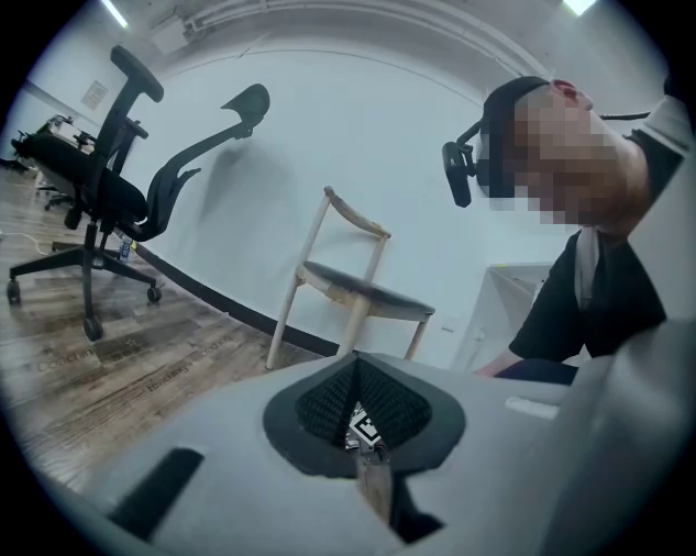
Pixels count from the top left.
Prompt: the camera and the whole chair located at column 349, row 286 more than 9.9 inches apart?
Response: Yes

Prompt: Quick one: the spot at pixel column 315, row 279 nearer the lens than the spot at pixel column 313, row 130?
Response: Yes

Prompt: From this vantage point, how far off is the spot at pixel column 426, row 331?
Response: 31.9 inches

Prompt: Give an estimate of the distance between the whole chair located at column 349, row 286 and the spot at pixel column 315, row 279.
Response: 5.4 inches

